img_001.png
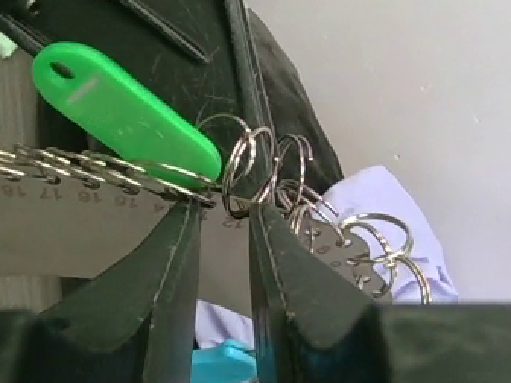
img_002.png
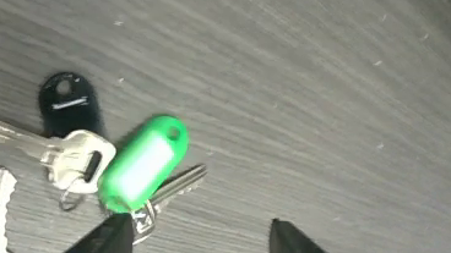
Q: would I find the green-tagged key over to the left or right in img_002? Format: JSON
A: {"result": "left"}
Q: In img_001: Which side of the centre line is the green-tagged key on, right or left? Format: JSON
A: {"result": "left"}
